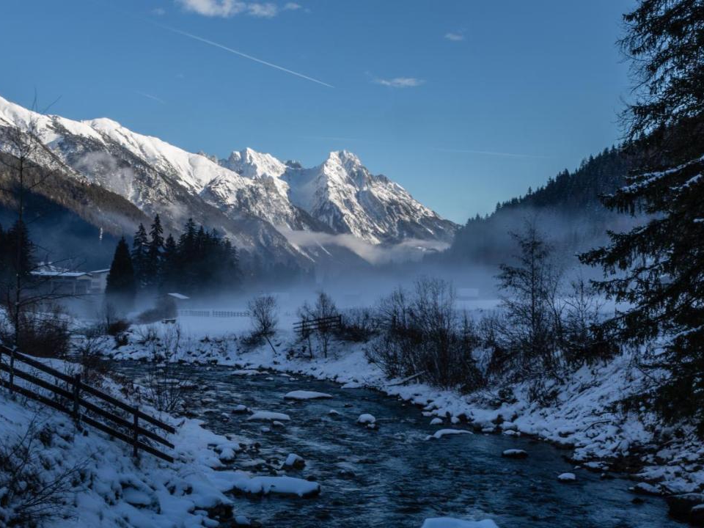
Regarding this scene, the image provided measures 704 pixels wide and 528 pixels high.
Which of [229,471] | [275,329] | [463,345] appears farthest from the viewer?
[275,329]

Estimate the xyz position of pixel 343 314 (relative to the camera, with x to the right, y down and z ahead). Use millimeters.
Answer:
(-864, 4963, 56221)

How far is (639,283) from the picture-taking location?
14184mm

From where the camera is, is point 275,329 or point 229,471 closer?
point 229,471

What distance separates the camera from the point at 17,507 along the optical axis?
911 cm

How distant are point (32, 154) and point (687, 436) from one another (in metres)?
22.7

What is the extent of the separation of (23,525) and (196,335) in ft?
169

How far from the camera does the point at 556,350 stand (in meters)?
28.9

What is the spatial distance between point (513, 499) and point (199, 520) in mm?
8312

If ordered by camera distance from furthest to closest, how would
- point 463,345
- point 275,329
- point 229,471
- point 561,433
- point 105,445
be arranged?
point 275,329
point 463,345
point 561,433
point 229,471
point 105,445

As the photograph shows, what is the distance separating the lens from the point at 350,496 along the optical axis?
1551 cm

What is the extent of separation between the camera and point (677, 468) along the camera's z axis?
16000 millimetres

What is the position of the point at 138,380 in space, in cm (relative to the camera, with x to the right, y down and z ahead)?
(-1295, 711, 3420)

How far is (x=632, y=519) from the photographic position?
1370 centimetres

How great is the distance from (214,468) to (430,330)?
2035 centimetres

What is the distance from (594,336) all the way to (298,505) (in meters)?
8.71

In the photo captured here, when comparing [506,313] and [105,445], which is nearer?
[105,445]

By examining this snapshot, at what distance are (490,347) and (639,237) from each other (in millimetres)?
21527

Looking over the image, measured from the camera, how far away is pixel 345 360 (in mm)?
47443

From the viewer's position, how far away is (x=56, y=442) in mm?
11925

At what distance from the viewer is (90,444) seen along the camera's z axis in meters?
13.2

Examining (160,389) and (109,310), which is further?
(109,310)

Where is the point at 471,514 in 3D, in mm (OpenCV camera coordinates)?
(2946, 6215, 14248)
